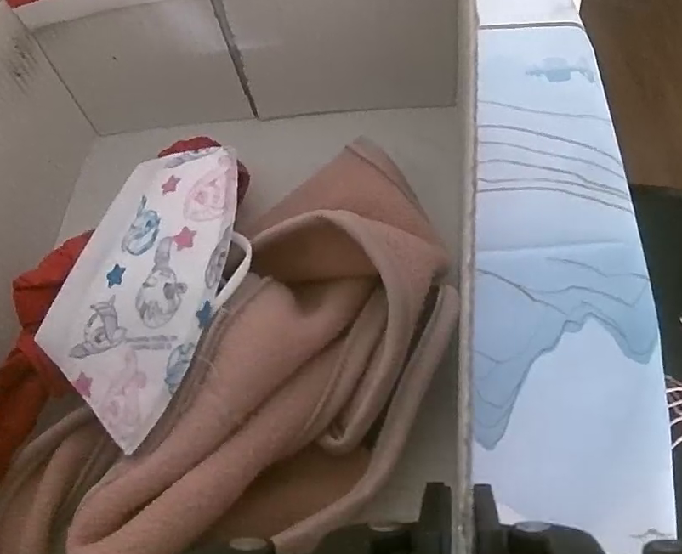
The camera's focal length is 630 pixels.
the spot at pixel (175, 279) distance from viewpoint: 205 mm.
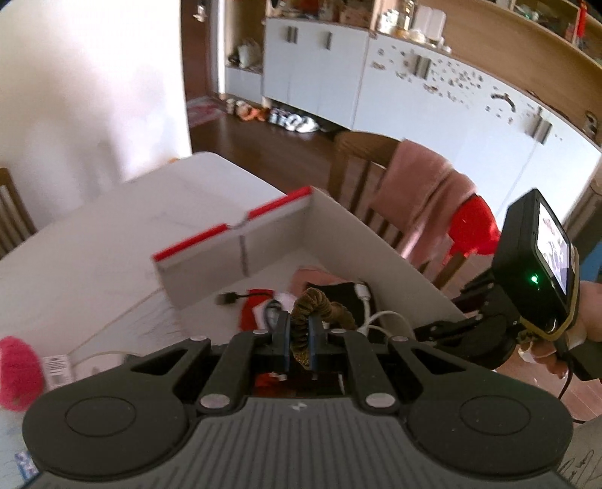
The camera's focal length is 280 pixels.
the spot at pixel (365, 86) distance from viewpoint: 1652 mm.
